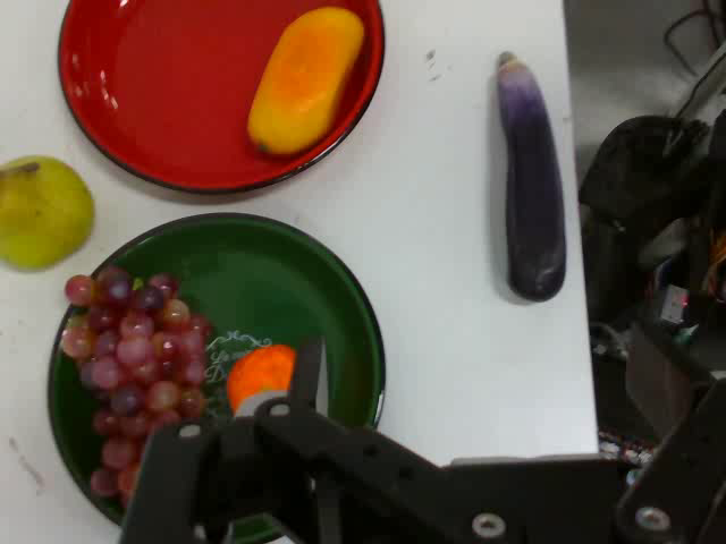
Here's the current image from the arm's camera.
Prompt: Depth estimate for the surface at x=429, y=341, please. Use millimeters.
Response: Looks like 483 millimeters.

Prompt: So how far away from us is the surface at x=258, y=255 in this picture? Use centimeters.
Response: Approximately 49.4 centimeters.

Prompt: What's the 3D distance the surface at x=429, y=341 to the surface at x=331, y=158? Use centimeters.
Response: Just about 15.7 centimeters.

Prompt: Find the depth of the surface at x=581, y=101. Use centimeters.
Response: Its depth is about 123.4 centimeters.

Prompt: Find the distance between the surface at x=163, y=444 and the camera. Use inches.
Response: Maybe 4.8 inches.

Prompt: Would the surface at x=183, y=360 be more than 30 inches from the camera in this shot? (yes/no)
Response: no

